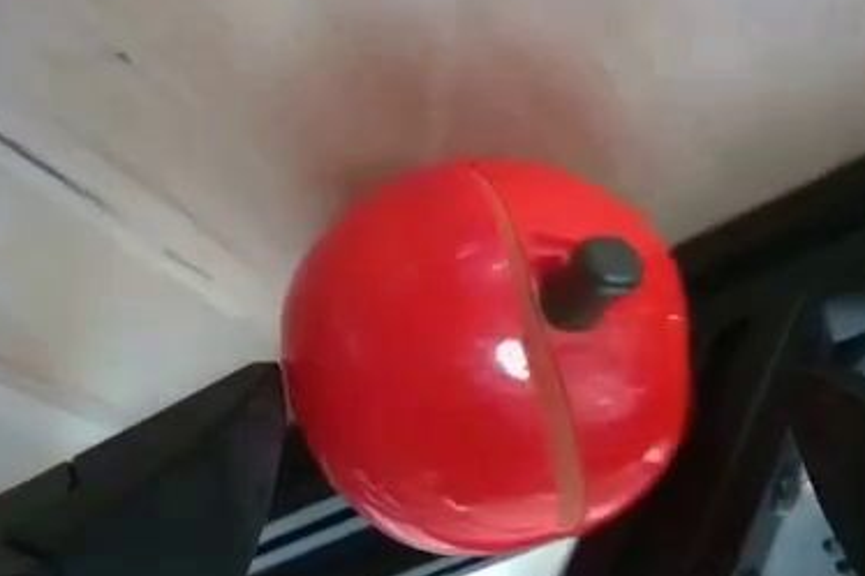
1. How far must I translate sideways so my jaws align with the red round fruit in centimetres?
Estimate: 1.1 centimetres to the left.
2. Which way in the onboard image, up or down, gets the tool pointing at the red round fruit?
Up, in the image.
